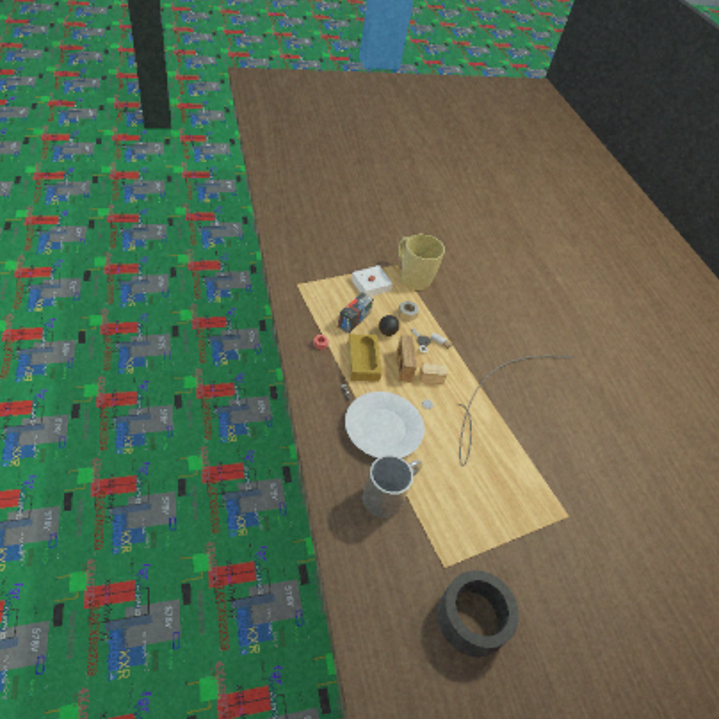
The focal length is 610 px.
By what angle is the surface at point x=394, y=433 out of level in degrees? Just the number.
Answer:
2
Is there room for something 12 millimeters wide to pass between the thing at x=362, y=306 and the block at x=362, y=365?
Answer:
yes
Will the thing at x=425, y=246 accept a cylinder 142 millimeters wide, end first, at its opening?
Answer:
no
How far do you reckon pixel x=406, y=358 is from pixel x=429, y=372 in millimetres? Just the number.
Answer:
52
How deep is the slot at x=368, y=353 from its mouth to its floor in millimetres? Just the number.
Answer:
16
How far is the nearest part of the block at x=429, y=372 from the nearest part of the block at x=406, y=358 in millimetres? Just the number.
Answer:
16
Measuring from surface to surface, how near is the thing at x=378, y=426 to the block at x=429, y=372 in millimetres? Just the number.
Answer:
63
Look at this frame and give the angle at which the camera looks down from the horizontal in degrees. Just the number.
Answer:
49
